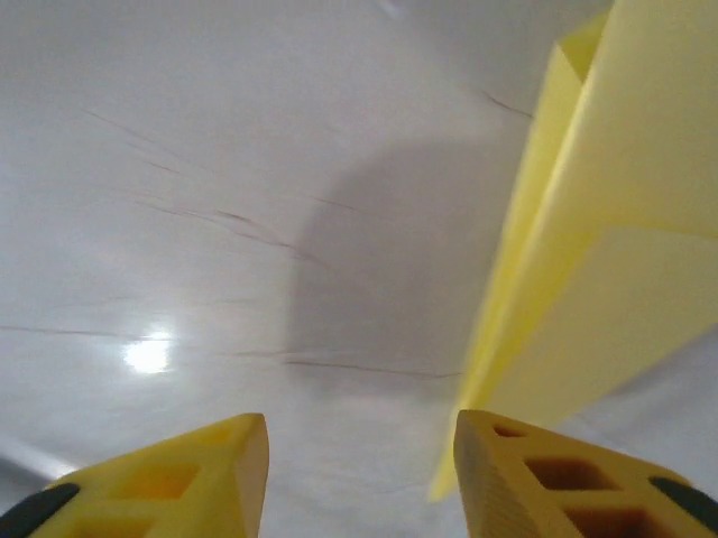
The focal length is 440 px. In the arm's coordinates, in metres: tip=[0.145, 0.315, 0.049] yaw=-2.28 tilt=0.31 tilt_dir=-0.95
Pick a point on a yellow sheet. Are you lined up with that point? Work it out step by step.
Yellow sheet: pixel (624, 139)
Where the gripper would land: (349, 367)
Offset right in the image ≈ 0.077 m
Offset up in the image ≈ 0.065 m
Image right, in the arm's axes = (cos(yaw), sin(yaw)) = (cos(-2.28), sin(-2.28)) = (-0.651, -0.759)
Image up, in the arm's axes = (-sin(yaw), cos(yaw)) = (0.759, -0.651)
Move = offset right × image right + offset up × image up = 0.077 × (-0.651, -0.759) + 0.065 × (0.759, -0.651) = (-0.001, -0.101) m
New position = tip + move = (0.145, 0.315) + (-0.001, -0.101) = (0.144, 0.214) m
Length of the move = √((-0.001)² + (-0.101)²) = 0.101 m
Lined up (within 0.02 m)? 0.101 ≥ 0.02, so no
